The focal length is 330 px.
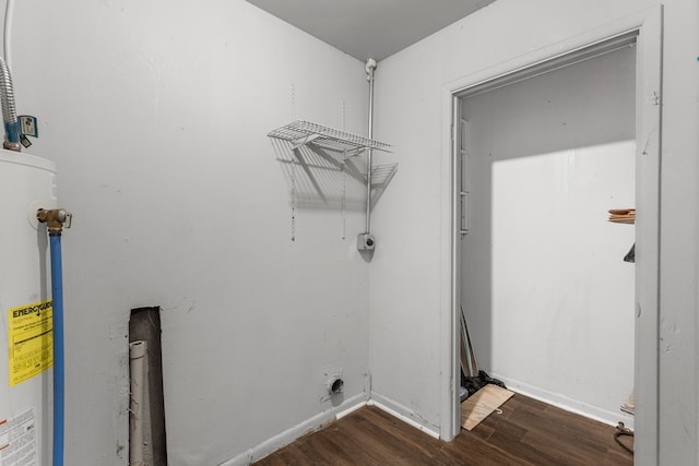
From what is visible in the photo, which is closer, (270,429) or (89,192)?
(89,192)

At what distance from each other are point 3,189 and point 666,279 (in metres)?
1.99

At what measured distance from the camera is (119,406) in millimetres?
1279

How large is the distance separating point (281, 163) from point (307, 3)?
81 cm

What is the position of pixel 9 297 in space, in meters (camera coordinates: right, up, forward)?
(-0.78, -0.15, 0.75)

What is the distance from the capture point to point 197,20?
4.83ft

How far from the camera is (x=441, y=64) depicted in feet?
6.12

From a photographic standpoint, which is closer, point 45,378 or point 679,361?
point 45,378

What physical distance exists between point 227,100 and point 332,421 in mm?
1921

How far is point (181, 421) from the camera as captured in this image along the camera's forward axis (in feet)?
4.73

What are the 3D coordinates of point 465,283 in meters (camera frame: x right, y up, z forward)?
(0.99, -0.43, 2.76)

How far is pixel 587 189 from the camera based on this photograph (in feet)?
7.08

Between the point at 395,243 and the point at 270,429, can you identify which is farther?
the point at 395,243

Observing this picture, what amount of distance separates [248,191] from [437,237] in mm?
1082

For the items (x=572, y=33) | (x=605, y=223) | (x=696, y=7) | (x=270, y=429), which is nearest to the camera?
(x=696, y=7)

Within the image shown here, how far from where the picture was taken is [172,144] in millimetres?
1406

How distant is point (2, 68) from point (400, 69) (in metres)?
1.86

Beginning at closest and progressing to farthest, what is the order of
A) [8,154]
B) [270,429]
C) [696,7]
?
[8,154] → [696,7] → [270,429]

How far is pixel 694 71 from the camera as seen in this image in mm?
1117

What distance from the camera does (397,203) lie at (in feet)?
6.93

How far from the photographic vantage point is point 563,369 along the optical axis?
2246 mm

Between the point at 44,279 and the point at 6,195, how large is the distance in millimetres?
231

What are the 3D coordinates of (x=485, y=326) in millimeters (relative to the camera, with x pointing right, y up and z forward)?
(1111, -767, 2658)
